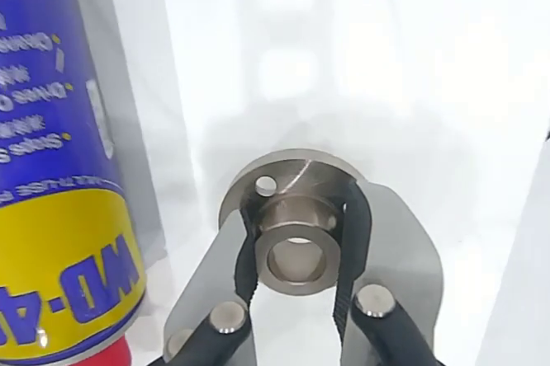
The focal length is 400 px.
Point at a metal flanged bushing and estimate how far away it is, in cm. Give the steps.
Pixel: (291, 193)
Endpoints: (268, 286), (301, 150)
Size in the image = √((301 - 268)² + (286 - 150)²) = 140 px
True size ≈ 4.6 cm
Depth = focal length · true size / size in the image = 400 · 4.6 / 140 = 13.1 cm
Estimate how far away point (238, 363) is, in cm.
7.8
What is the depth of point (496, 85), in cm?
14.9
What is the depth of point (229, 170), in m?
0.169
